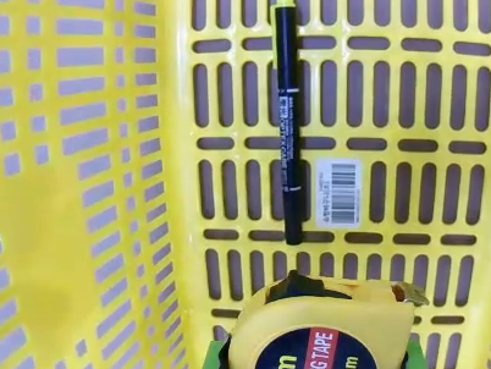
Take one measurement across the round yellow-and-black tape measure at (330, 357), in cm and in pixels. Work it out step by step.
Physical size ≈ 4.9 cm
Edge pixels: (230, 346), (400, 365)
Size in pixels = √((400 − 230)² + (365 − 346)²) = 171 px
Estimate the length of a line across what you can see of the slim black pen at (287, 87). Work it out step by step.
Physical size ≈ 12.8 cm
Edge pixels: (284, 2), (294, 244)
Size in pixels = √((294 − 284)² + (244 − 2)²) = 242 px
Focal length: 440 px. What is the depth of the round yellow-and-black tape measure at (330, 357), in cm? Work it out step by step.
Depth = focal length × physical size ÷ size in pixels = 440 × 4.9 ÷ 171 = 12.6 cm
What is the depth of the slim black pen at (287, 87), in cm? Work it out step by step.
Depth = focal length × physical size ÷ size in pixels = 440 × 12.8 ÷ 242 = 23.3 cm
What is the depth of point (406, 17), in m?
0.210
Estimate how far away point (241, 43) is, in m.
0.219
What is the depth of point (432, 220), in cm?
24.3
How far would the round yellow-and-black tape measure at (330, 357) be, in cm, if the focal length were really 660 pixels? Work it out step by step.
Depth = focal length × physical size ÷ size in pixels = 660 × 4.9 ÷ 171 = 18.9 cm
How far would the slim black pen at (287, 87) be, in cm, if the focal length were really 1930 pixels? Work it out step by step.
Depth = focal length × physical size ÷ size in pixels = 1930 × 12.8 ÷ 242 = 102.1 cm
